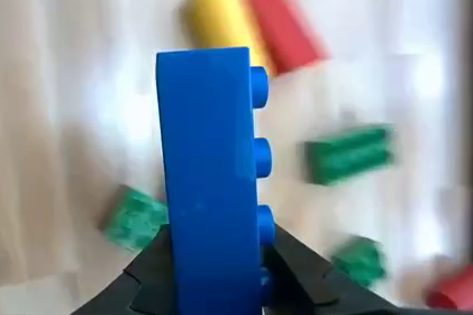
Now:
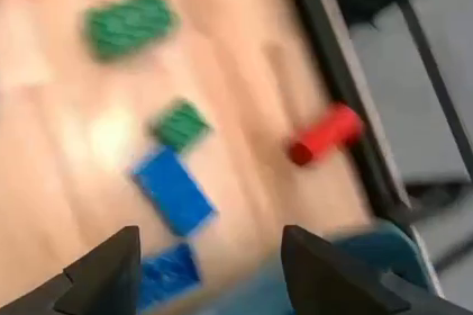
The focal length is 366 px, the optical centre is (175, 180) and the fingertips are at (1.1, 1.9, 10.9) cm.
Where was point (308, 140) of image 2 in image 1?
[449, 291]
